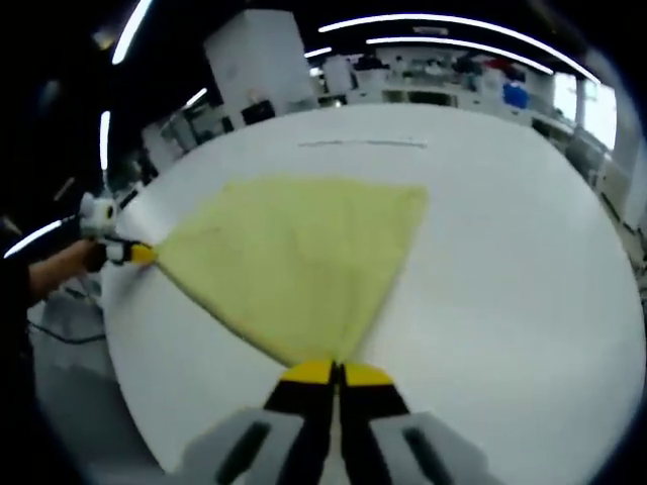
### Does the spot at (250, 391) appear deeper in the image than the spot at (169, 282)? Format: JSON
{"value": false}

### Distance of the spot at (421, 296) from the lens in mm? Format: JSON
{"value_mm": 143}

### Tell me how far into the scene the spot at (264, 189) sits, measured from the camera. Use mm. Format: JSON
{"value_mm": 305}

### How far is the spot at (336, 171) from where the picture was taken in mm? Format: JSON
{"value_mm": 305}

